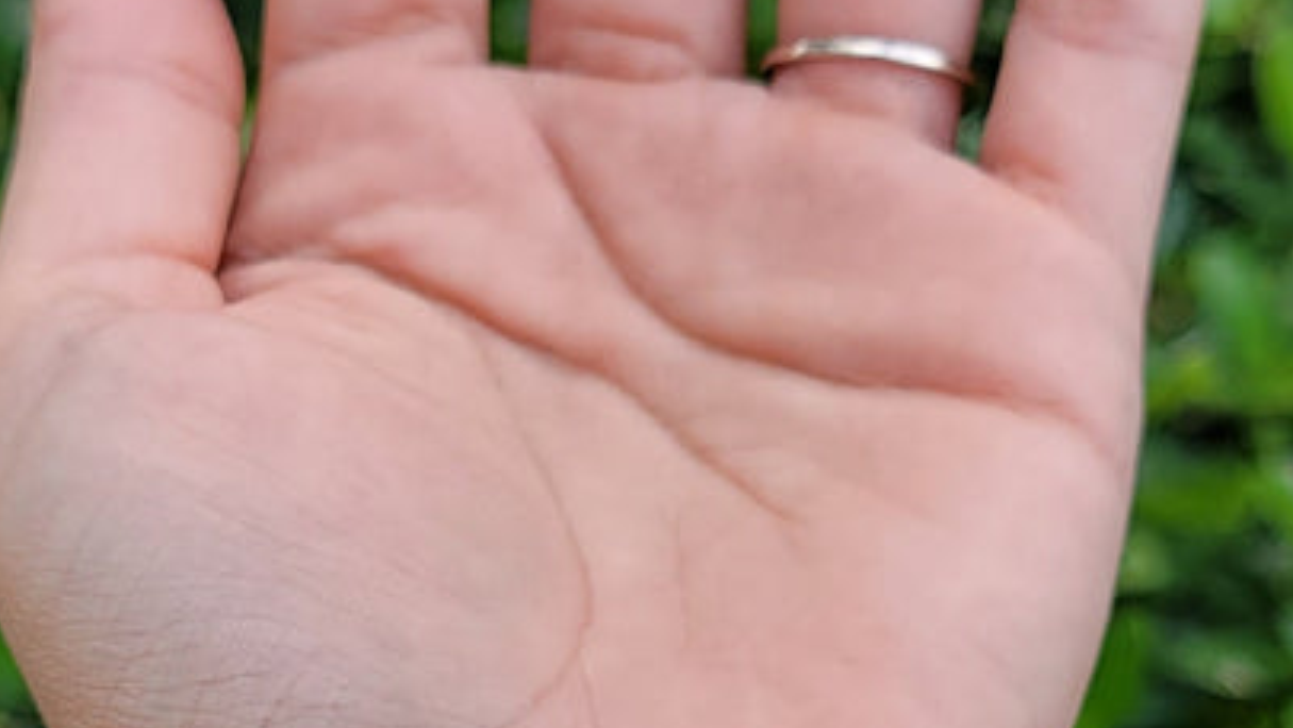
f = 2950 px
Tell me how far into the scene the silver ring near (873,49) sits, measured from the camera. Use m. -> 0.254 m.
